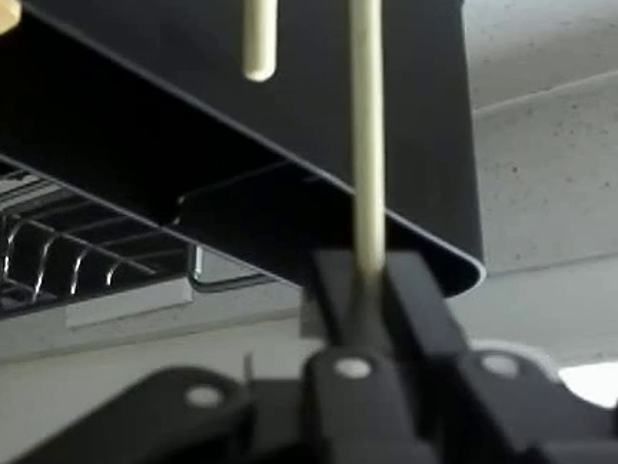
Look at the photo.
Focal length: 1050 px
What's the distance from my viewpoint to the surface at 319,45? Roughly is fine. 0.28 meters
Please report the distance between the lens and the surface at 597,257. Roughly is fine. 0.58 meters
So how far is the surface at 597,257 from the surface at 444,153? Roughly is fine. 0.28 meters
How far back from the lens is the surface at 366,446? Roughly is fine. 0.11 meters
